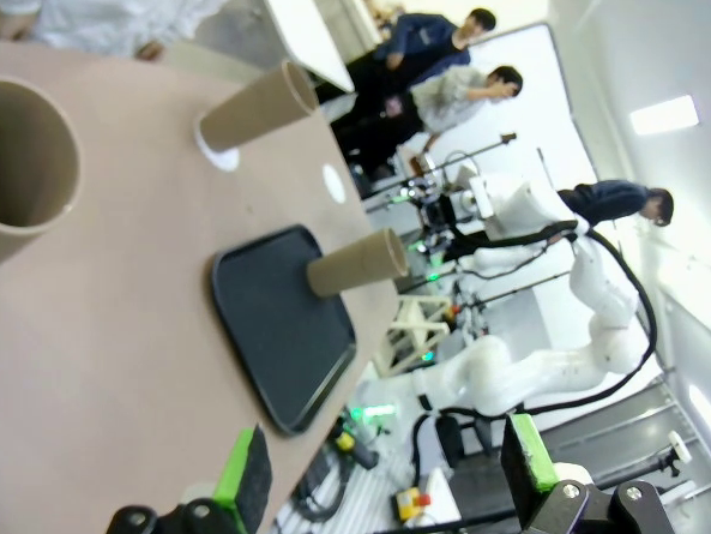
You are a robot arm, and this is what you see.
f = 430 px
(1) what is distance of pixel 404,335 to the camera
(Unit: inches) Roughly is fine.
Solution: Approx. 96 inches.
(2) What distance separates pixel 456,193 from the camera? (Unit: inches) Roughly is fine.
Solution: Approx. 33 inches.
(3) Tell me the distance from the viewpoint to pixel 303,215. (Unit: inches) Roughly is fine.
Solution: Approx. 33 inches.
(4) How far from pixel 303,215 is pixel 456,193? (Unit: inches) Roughly is fine.
Solution: Approx. 12 inches.
(5) Estimate how far from the lens pixel 193,329 is. (Unit: inches) Roughly is fine.
Solution: Approx. 18 inches.
(6) Please compare pixel 634,496 and pixel 112,219 and say which is nearer to the camera.
Solution: Pixel 634,496.
(7) Estimate the true distance between pixel 439,475 and pixel 112,219. (Unit: inches) Roughly is fine.
Solution: Approx. 49 inches.
